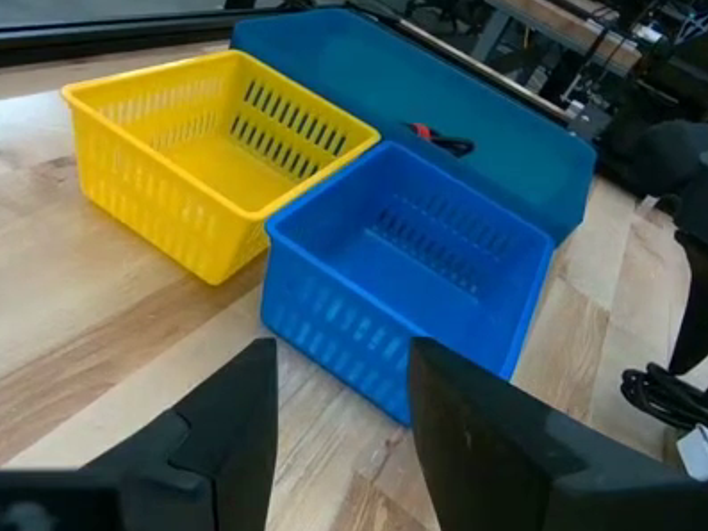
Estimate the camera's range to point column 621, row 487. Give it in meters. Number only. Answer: 0.057
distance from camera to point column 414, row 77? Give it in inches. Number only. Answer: 20.2
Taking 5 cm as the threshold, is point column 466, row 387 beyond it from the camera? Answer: yes
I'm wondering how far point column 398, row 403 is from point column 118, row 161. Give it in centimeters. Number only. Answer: 16.3
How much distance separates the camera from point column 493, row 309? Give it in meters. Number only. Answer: 0.323
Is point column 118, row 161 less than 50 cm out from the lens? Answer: yes
